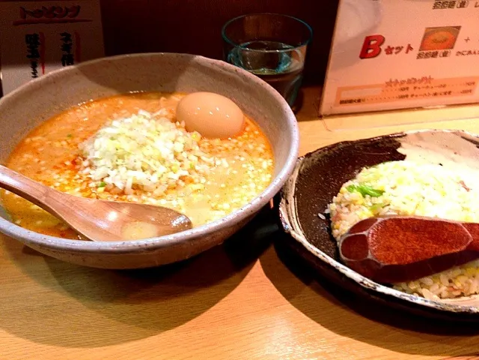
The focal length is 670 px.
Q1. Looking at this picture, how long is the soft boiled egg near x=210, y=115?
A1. 5.2 cm

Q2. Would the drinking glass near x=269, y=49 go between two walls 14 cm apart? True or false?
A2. true

